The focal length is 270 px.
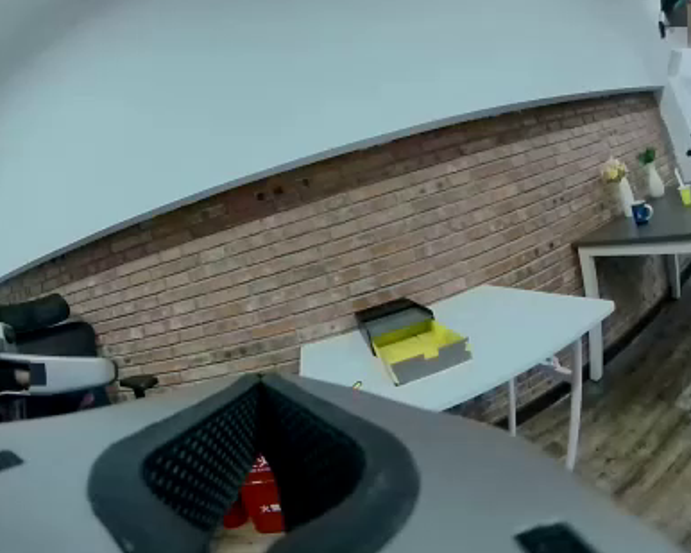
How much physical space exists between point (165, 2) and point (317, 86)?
37.37 inches

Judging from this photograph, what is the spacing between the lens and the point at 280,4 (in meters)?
0.83

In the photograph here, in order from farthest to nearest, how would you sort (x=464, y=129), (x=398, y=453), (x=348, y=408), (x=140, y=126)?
(x=464, y=129) > (x=140, y=126) > (x=348, y=408) > (x=398, y=453)

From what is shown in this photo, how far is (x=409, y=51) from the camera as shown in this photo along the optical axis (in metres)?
0.94

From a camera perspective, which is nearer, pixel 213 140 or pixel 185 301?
pixel 213 140

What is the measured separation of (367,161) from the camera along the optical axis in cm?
106.7

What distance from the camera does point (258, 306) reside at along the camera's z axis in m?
1.03

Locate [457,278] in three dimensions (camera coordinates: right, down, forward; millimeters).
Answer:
(464, 13, 1150)

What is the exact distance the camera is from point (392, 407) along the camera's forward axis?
0.307 ft

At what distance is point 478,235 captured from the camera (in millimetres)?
1159

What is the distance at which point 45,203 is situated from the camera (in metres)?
0.70

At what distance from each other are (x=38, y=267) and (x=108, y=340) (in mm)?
600

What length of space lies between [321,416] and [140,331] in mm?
1245

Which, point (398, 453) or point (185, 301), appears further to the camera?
point (185, 301)

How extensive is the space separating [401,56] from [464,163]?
0.52 meters

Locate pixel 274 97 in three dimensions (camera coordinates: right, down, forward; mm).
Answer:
(-236, -675, 863)

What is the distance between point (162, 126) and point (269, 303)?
0.84 metres

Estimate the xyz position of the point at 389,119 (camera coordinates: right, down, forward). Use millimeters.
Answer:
(189, -576, 936)

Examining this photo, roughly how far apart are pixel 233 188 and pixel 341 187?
438 millimetres

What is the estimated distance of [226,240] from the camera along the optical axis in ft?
3.26

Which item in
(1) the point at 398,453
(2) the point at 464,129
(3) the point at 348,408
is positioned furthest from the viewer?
(2) the point at 464,129

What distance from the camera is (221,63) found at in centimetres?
81.0

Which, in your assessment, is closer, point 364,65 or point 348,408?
point 348,408
